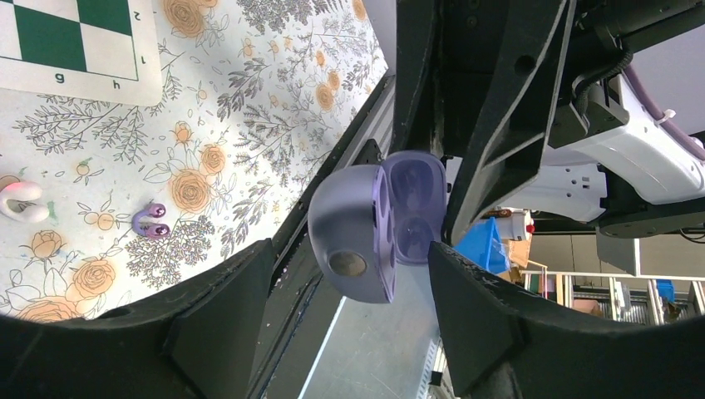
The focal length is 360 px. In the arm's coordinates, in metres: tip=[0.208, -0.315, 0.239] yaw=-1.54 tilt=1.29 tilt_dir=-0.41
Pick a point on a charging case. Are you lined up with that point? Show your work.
Charging case: at (377, 203)
Going straight down, the gripper lands at: (348, 248)
Offset right in the image ≈ -0.021 m, after correcting for the viewing angle (in raw pixels, the point is right of the landing spot)
Offset up in the image ≈ 0.013 m
Image right, in the arm's axes = (cos(yaw), sin(yaw)) = (cos(-1.54), sin(-1.54)) = (0.031, -1.000)
Image up, in the arm's axes = (-sin(yaw), cos(yaw)) = (1.000, 0.031)
Move = offset right · image right + offset up · image up = -0.021 · (0.031, -1.000) + 0.013 · (1.000, 0.031) = (0.012, 0.021) m
Target = tip + move = (0.208, -0.315) + (0.012, 0.021) = (0.220, -0.294) m
Distance to move = √(0.012² + 0.021²) = 0.024 m
Lined up (within 0.02 m)? 0.024 ≥ 0.02, so no
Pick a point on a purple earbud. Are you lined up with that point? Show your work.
Purple earbud: at (155, 230)
Going straight down, the gripper lands at: (348, 248)
Offset right in the image ≈ 0.030 m, after correcting for the viewing angle (in raw pixels, the point is left of the landing spot)
Offset up in the image ≈ 0.022 m
Image right, in the arm's axes = (cos(yaw), sin(yaw)) = (cos(-1.54), sin(-1.54)) = (0.031, -1.000)
Image up, in the arm's axes = (-sin(yaw), cos(yaw)) = (1.000, 0.031)
Move = offset right · image right + offset up · image up = 0.030 · (0.031, -1.000) + 0.022 · (1.000, 0.031) = (0.023, -0.029) m
Target = tip + move = (0.208, -0.315) + (0.023, -0.029) = (0.231, -0.344) m
Distance to move = √(0.023² + (-0.029)²) = 0.037 m
Lined up (within 0.02 m)? 0.037 ≥ 0.02, so no
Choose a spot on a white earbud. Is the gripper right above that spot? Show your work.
White earbud: at (22, 190)
Going straight down, the gripper lands at: (348, 248)
Offset right in the image ≈ -0.058 m
Offset up in the image ≈ 0.040 m
Image right, in the arm's axes = (cos(yaw), sin(yaw)) = (cos(-1.54), sin(-1.54)) = (0.031, -1.000)
Image up, in the arm's axes = (-sin(yaw), cos(yaw)) = (1.000, 0.031)
Move = offset right · image right + offset up · image up = -0.058 · (0.031, -1.000) + 0.040 · (1.000, 0.031) = (0.038, 0.059) m
Target = tip + move = (0.208, -0.315) + (0.038, 0.059) = (0.246, -0.256) m
Distance to move = √(0.038² + 0.059²) = 0.070 m
Lined up (within 0.02 m)? 0.070 ≥ 0.02, so no
